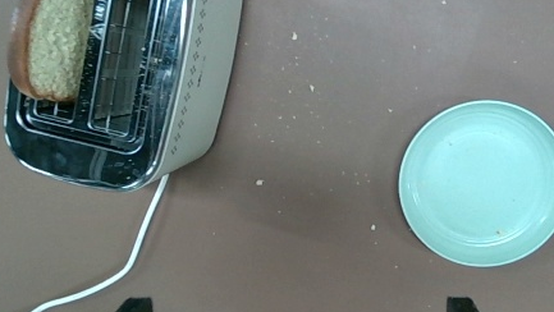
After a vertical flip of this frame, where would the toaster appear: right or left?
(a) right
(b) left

b

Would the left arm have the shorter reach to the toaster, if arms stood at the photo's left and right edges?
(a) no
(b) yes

b

